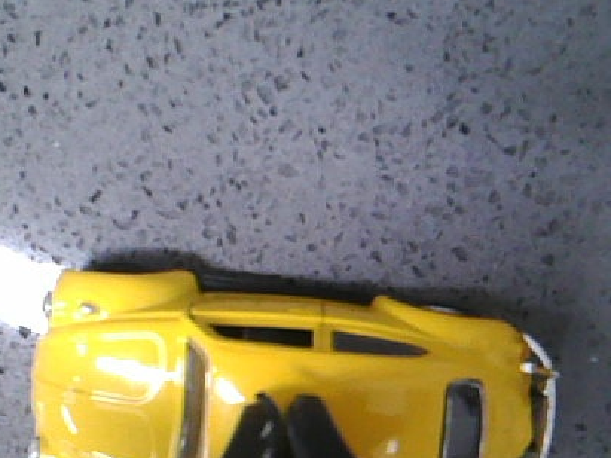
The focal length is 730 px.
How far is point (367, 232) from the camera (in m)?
0.16
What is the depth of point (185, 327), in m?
0.14
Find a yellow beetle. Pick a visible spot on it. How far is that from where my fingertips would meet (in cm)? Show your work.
Where the fingertips would meet: pixel (287, 455), depth ~ 11.7 cm
Yellow beetle: pixel (150, 362), depth ~ 13.5 cm
Forward = object depth - fingertip depth = 13.5 - 11.7 = 1.8 cm
Right of the fingertips ~ -2.5 cm
Down from the fingertips ~ -1.2 cm
Distance = sqrt(forward**2 + right**2 + down**2) = sqrt(1.8**2 + (-2.5)**2 + (-1.2)**2) = 3.3 cm
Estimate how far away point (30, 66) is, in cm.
16.2
